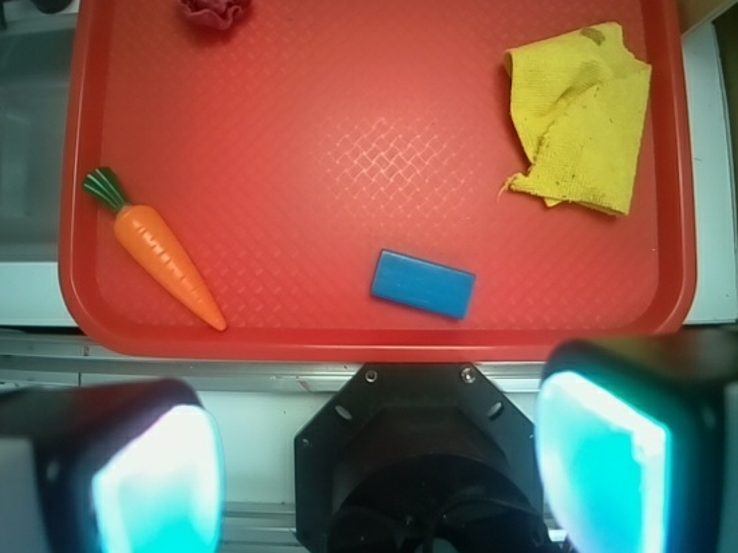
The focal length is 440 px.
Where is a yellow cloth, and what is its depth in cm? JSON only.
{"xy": [580, 117], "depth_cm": 26.8}
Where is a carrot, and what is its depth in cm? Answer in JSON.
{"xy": [164, 259], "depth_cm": 26.0}
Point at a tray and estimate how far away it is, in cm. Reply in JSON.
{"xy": [379, 336], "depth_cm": 27.5}
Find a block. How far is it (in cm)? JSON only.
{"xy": [421, 284], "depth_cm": 27.0}
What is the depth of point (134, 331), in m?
0.271
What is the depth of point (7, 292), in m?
0.281
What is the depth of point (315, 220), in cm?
28.3
